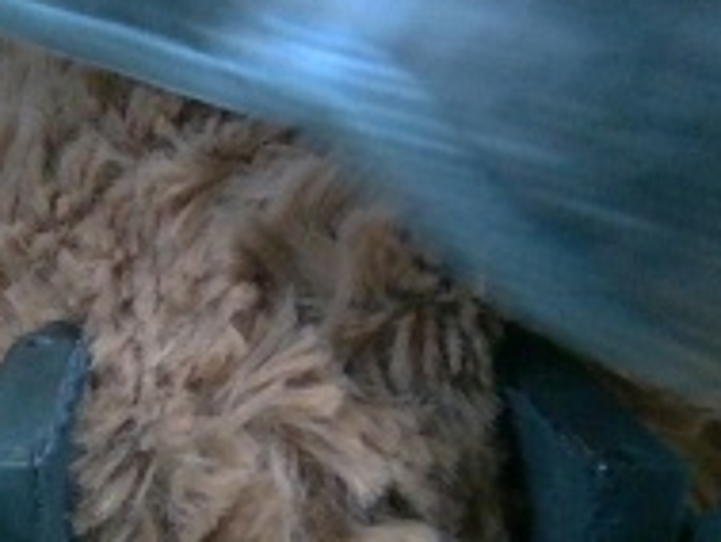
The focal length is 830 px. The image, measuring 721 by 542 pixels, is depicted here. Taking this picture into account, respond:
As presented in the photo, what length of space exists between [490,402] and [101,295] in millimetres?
42

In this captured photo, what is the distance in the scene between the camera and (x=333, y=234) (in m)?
0.083

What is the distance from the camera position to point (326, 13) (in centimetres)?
7.9

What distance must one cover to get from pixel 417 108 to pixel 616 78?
0.016 m

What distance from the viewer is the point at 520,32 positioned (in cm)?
7.6

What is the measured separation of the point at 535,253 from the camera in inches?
3.25

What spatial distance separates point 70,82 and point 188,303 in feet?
0.099

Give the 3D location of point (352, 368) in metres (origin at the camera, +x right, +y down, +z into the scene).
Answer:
(-0.001, 0.009, 0.082)

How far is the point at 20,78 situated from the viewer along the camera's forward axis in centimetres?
9.3

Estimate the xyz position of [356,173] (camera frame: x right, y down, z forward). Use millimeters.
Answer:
(-1, -9, 82)

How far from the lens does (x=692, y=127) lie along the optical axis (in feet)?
0.249

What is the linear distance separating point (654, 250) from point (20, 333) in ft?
0.213

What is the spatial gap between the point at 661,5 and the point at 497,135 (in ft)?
0.051

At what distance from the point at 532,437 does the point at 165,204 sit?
4.3 centimetres

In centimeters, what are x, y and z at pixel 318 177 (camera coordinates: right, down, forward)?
(-0.4, -0.9, 8.2)

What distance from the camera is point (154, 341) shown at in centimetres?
8.3

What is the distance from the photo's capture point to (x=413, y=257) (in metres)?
0.084

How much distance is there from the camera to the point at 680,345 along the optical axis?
87 mm
